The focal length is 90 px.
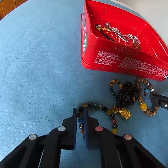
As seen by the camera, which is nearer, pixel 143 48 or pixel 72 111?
pixel 72 111

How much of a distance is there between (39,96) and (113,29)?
0.851ft

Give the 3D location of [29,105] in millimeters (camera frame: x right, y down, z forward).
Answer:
(-77, 30, 115)

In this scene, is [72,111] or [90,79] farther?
[90,79]

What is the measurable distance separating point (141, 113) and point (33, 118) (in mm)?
183

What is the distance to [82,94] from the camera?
13.9cm

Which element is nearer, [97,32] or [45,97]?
[45,97]

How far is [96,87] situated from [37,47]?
0.140 m

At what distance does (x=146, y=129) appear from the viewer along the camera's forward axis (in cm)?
13.3

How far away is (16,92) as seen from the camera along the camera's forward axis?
0.117m

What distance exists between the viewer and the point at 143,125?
5.36 inches

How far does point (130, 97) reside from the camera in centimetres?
15.3

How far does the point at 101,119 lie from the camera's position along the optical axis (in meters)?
0.128

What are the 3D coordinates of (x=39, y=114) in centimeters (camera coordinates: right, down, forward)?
(-6.1, 4.2, 11.3)

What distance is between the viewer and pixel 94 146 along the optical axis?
0.209ft

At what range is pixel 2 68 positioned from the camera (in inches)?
5.06

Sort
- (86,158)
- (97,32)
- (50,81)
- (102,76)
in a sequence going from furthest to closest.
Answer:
1. (97,32)
2. (102,76)
3. (50,81)
4. (86,158)

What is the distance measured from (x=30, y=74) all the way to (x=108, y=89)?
132 mm

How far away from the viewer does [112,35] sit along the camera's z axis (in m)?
0.229

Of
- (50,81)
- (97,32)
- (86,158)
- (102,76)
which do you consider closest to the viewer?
(86,158)

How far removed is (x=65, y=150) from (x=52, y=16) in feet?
1.110

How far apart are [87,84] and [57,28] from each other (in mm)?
167

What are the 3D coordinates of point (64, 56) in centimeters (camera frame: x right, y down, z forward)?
(-3.5, -5.1, 16.5)
